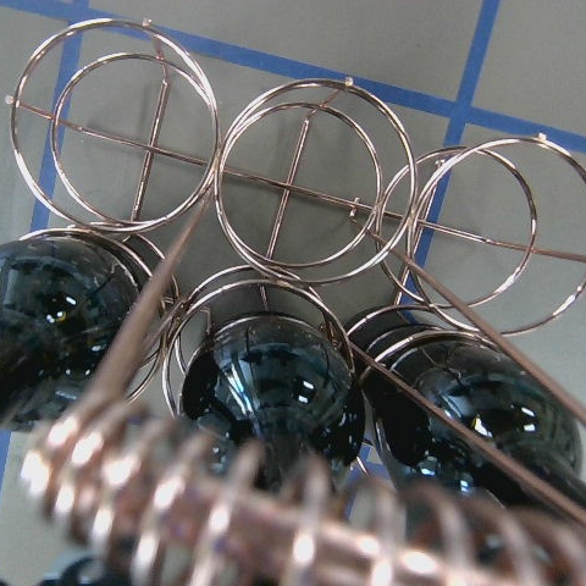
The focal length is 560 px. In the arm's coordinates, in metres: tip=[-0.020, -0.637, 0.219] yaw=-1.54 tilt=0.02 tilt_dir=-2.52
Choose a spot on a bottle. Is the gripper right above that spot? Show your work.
Bottle: at (28, 318)
Where the gripper would land: (284, 501)
Offset right in the picture ≈ -0.076 m
Offset up in the picture ≈ 0.050 m
Picture right, in the arm's axes = (cos(yaw), sin(yaw)) = (cos(-1.54), sin(-1.54)) = (0.031, -1.000)
Picture up, in the arm's axes = (-sin(yaw), cos(yaw)) = (1.000, 0.031)
Move = offset right × picture right + offset up × picture up = -0.076 × (0.031, -1.000) + 0.050 × (1.000, 0.031) = (0.048, 0.078) m
Target = tip + move = (-0.020, -0.637) + (0.048, 0.078) = (0.028, -0.559) m
Distance to move = √(0.048² + 0.078²) = 0.092 m
Lined up (within 0.02 m)? 0.092 ≥ 0.02, so no
